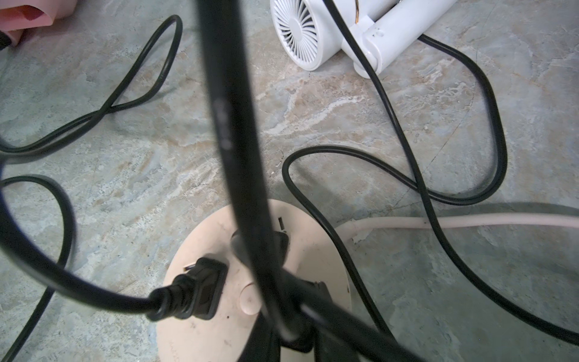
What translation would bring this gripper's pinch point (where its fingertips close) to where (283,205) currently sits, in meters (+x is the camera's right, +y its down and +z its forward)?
(-0.007, -0.035, 0.031)

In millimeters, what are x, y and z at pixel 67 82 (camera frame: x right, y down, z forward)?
(-245, -97, 219)

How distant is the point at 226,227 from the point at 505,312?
0.179 meters

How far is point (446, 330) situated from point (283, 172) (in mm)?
141

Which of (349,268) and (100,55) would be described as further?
(100,55)

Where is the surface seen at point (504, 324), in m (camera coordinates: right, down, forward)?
(0.128, 0.083, 0.124)

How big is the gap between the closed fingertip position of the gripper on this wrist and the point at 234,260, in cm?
4.3

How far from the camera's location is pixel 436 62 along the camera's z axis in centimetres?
19.0

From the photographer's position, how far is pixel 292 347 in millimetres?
61

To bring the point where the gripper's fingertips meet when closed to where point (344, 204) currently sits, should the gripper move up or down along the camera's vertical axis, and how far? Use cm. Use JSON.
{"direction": "up", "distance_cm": 3.3}

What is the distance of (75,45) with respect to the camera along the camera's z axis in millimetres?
239

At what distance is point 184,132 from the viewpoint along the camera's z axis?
0.187 meters

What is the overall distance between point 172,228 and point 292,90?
15.1cm

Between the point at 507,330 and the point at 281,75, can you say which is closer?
the point at 507,330

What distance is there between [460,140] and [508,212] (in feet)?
0.189

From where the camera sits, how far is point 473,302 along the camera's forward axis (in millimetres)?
128

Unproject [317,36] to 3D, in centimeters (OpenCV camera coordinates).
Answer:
(1.8, -10.2, 15.6)

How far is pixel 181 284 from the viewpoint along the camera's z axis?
0.306 feet

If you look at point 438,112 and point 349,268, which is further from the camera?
point 438,112

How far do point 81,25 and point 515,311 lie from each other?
0.486 metres

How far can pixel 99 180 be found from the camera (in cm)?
17.7

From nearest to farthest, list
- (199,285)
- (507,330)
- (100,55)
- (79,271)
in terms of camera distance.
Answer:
(199,285)
(507,330)
(79,271)
(100,55)

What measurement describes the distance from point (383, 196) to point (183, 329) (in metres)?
0.149

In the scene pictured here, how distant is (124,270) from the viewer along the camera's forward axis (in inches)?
5.91

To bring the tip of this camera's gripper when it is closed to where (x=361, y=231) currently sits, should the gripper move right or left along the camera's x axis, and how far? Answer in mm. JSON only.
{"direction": "right", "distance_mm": 48}

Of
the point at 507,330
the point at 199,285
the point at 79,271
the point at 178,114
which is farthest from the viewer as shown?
the point at 178,114

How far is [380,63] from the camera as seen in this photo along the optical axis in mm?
162
